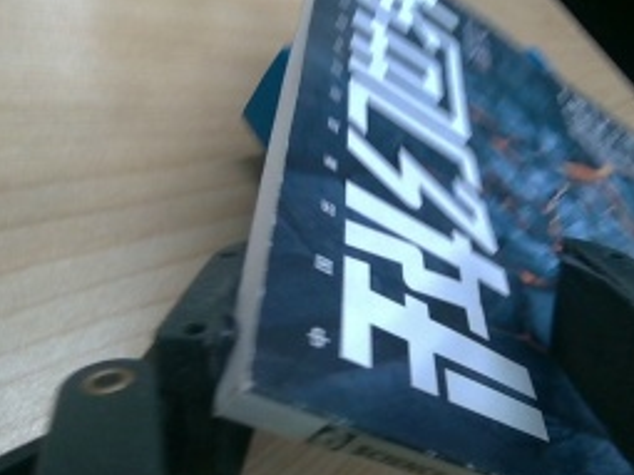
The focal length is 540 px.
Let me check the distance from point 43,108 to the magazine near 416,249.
About 113 mm, straight-line.
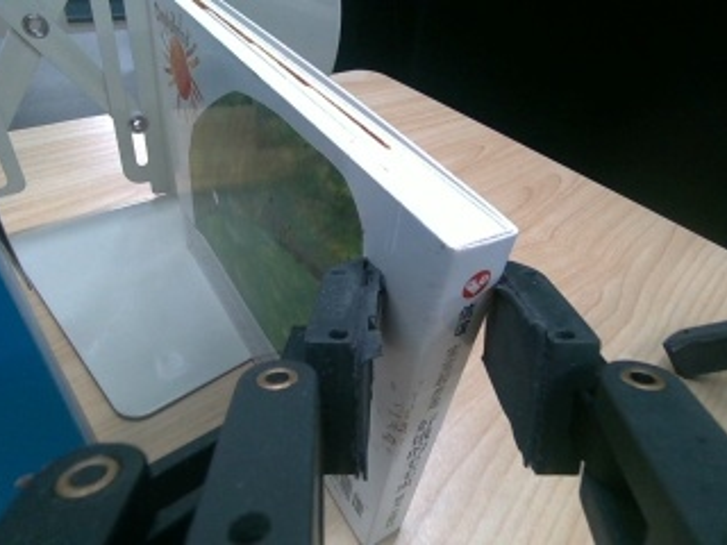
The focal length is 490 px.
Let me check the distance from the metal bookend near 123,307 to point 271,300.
About 89 mm, straight-line.
